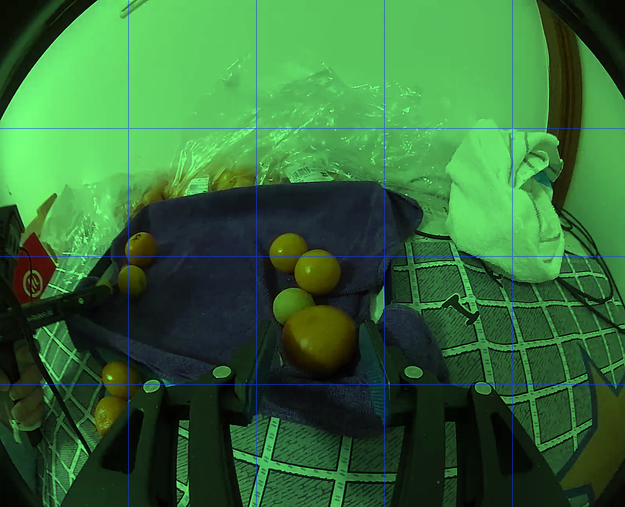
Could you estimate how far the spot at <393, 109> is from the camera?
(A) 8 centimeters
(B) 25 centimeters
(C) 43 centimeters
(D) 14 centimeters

(B) 25 centimeters

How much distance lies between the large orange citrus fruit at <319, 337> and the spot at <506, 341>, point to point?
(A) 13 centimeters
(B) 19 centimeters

(A) 13 centimeters

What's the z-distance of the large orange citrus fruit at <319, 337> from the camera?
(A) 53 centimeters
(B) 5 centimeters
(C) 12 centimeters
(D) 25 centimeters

(C) 12 centimeters

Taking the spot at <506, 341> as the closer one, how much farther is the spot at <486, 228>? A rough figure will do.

3 centimeters

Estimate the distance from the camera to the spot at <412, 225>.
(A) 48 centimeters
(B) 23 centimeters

(B) 23 centimeters

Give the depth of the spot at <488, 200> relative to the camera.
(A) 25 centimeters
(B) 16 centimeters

(B) 16 centimeters

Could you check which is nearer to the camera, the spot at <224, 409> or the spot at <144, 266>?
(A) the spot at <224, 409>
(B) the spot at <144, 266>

(A) the spot at <224, 409>

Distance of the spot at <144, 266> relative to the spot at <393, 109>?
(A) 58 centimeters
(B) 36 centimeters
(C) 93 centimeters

(B) 36 centimeters

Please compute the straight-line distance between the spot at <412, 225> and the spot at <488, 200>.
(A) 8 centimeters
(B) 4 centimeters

(A) 8 centimeters

